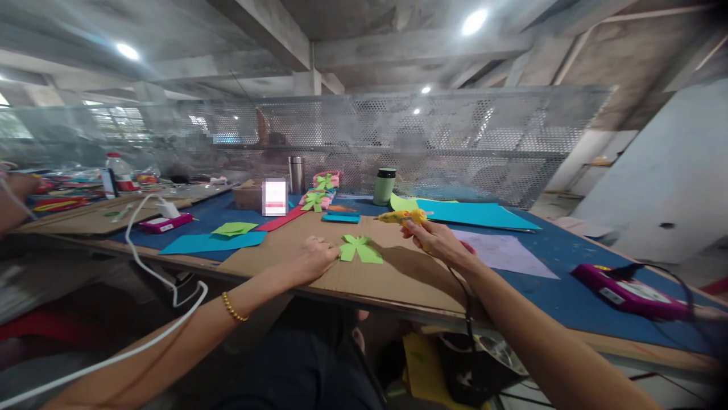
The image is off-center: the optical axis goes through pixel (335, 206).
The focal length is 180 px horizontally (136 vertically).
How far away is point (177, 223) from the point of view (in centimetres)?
50.2

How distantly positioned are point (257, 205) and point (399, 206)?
51.9 cm

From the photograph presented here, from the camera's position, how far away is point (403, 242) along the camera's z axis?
435 mm

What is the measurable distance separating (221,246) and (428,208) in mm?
664

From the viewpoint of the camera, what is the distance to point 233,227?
50.1cm

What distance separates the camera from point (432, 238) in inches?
11.76

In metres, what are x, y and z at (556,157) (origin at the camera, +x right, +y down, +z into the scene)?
(0.743, -0.217, 0.596)

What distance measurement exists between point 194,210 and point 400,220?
684mm

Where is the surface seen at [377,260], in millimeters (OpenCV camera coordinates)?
(86, 149, 372)

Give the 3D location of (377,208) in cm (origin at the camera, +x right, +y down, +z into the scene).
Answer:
(15.8, 1.0, 67.5)

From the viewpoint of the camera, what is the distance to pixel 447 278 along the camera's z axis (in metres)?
0.316

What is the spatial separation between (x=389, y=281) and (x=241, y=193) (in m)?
0.556

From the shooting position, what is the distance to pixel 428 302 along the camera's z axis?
27.5 centimetres

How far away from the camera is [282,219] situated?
56.5 cm

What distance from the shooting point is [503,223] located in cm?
52.5

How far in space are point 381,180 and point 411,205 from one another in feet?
0.561

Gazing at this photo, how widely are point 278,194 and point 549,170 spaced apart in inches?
37.54

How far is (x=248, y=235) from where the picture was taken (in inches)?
18.12
